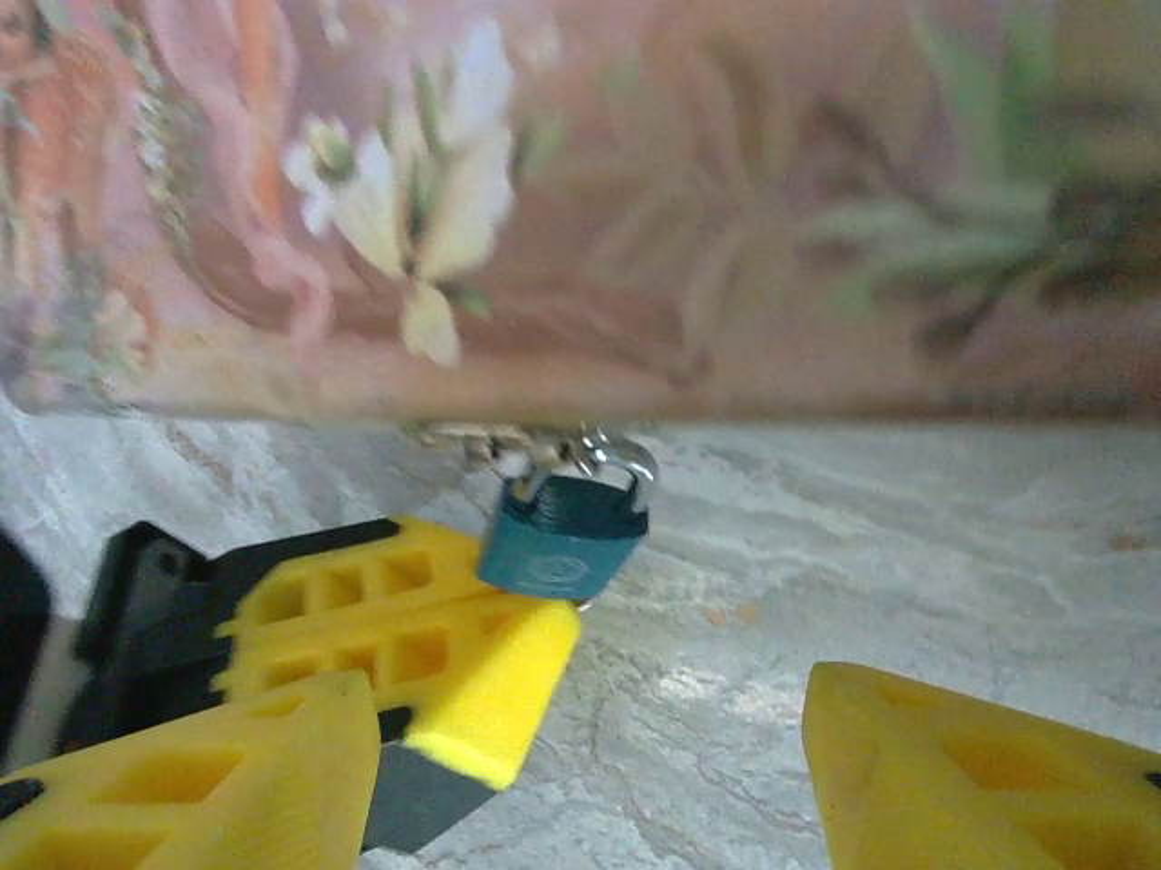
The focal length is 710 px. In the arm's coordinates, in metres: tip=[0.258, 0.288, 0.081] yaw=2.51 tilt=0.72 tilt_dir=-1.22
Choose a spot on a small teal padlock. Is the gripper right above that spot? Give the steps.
Small teal padlock: at (563, 535)
Going straight down, the gripper lands at: (774, 589)
Error right in the picture ≈ -0.020 m
Error up in the picture ≈ 0.017 m
Picture right, in the arm's axes = (cos(yaw), sin(yaw)) = (cos(2.51), sin(2.51)) = (-0.807, 0.590)
Picture up, in the arm's axes = (-sin(yaw), cos(yaw)) = (-0.590, -0.807)
Move = error right × picture right + error up × picture up = -0.020 × (-0.807, 0.590) + 0.017 × (-0.590, -0.807) = (0.006, -0.026) m
Target = tip + move = (0.258, 0.288) + (0.006, -0.026) = (0.264, 0.262) m
Length of the move = √(0.006² + (-0.026)²) = 0.027 m
Lined up (within 0.02 m)? 0.027 ≥ 0.02, so no
